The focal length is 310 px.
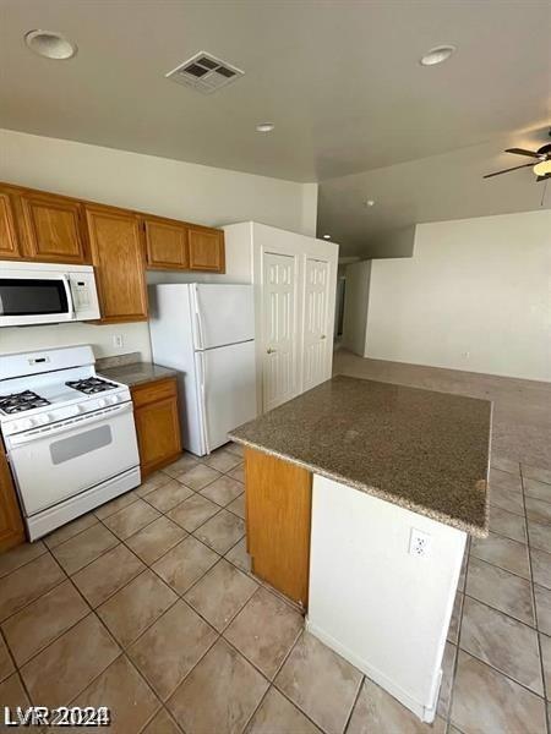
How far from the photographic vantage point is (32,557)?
189 centimetres

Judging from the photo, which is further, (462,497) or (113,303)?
(113,303)

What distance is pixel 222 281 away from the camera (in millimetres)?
3359

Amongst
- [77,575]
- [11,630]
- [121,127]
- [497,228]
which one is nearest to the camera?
[11,630]

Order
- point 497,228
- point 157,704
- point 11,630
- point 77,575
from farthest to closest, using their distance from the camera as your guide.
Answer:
point 497,228, point 77,575, point 11,630, point 157,704

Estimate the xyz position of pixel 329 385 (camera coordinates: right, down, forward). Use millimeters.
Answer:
(393, 137, 2211)

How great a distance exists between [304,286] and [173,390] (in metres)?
2.11

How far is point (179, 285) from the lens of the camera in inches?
103

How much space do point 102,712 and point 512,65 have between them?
12.4 ft

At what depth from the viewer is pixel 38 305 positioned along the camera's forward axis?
1.98m

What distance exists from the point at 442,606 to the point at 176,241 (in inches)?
118

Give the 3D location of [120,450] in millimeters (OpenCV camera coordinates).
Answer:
(-1197, 648, 2367)

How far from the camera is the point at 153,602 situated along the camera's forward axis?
1622 mm

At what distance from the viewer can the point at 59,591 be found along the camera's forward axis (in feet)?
5.52

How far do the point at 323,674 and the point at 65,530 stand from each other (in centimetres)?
185

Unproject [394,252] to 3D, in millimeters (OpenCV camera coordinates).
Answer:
(2699, -2588, 6922)

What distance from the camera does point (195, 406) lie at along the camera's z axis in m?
2.83

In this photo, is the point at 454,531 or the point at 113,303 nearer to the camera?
the point at 454,531

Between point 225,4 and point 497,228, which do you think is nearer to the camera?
point 225,4

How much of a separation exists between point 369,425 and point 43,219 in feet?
7.77

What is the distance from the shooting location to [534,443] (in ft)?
10.7

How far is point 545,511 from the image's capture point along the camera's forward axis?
7.45 feet

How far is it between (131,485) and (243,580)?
126 cm
